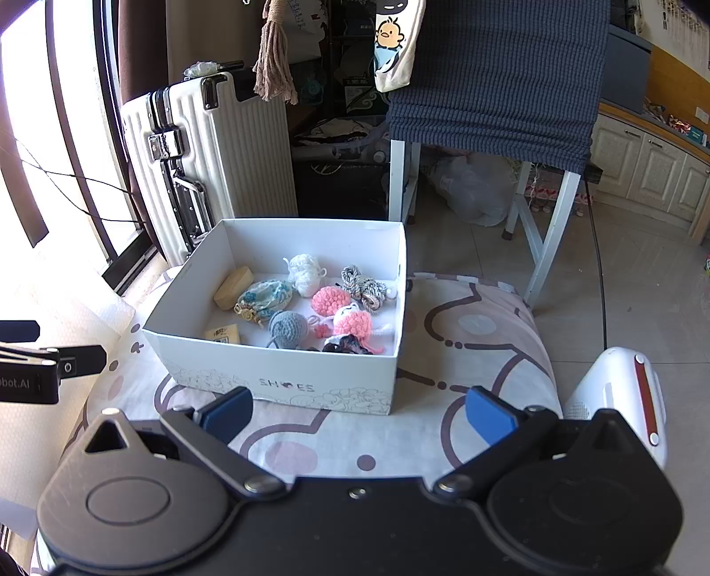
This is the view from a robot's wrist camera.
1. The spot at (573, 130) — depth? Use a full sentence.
The z-distance from the camera to the spot at (573, 130) is 0.415 m.
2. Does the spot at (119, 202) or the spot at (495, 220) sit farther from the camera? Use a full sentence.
Of the spot at (119, 202) and the spot at (495, 220), the more distant from the viewpoint is the spot at (495, 220).
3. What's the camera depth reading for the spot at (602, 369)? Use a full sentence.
The camera is separated from the spot at (602, 369) by 0.386 m.
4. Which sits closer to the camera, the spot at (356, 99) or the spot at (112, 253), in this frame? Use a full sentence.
From the camera's viewpoint, the closer of the spot at (356, 99) and the spot at (112, 253) is the spot at (112, 253).
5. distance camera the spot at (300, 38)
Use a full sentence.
The estimated depth of the spot at (300, 38) from the camera is 0.890 m.
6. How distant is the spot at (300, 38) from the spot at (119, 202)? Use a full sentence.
The vector from the spot at (119, 202) to the spot at (300, 38) has a length of 0.866 m.
